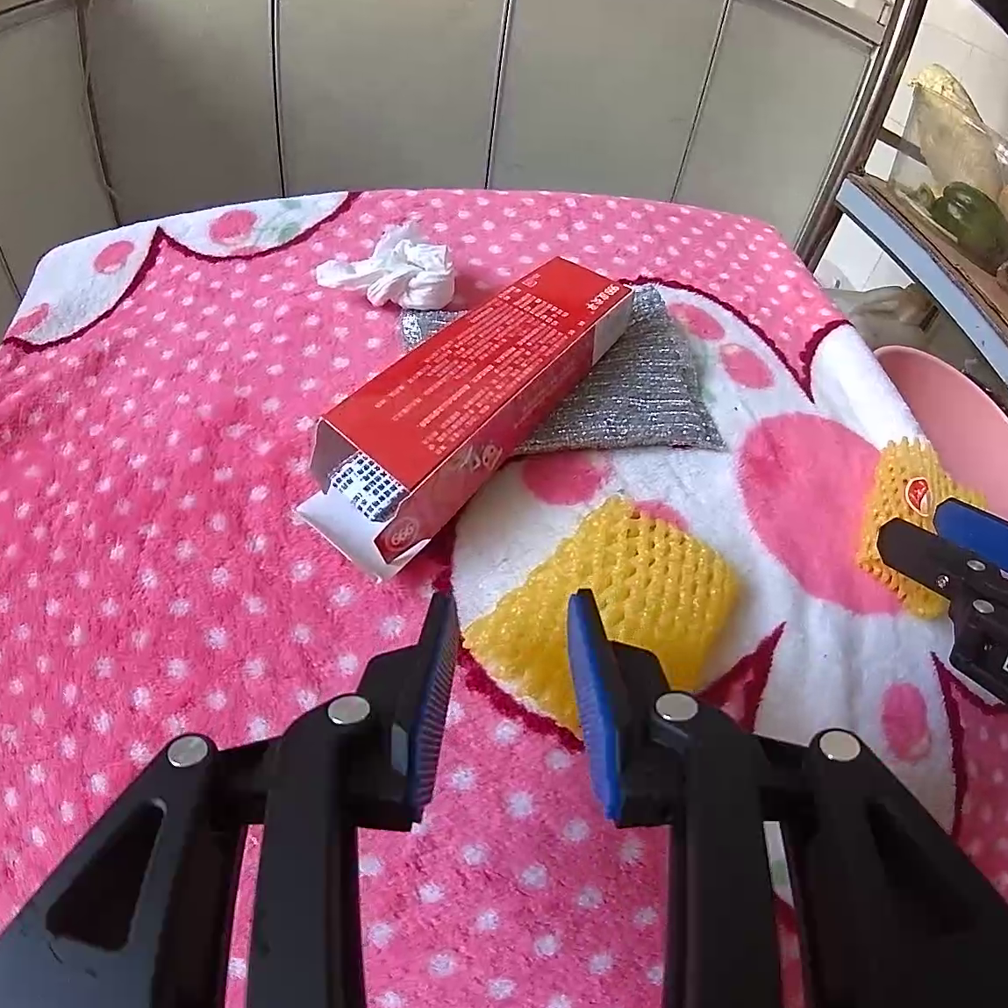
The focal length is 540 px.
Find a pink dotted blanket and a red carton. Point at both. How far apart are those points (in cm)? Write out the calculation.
Pink dotted blanket: at (112, 580), depth: about 14.6 cm
Red carton: at (399, 457), depth: about 16.1 cm
Offset across the image: about 11.2 cm
Depth offset = 16.1 - 14.6 = 1.5 cm
Total distance = sqrt(offset across the image^2 + depth offset^2) = sqrt(11.2^2 + 1.5^2) = 11.3 cm
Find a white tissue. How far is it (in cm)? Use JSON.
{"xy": [410, 271], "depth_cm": 22.8}
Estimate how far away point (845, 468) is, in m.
0.222
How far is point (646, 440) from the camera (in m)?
0.210
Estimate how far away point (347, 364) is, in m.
0.219
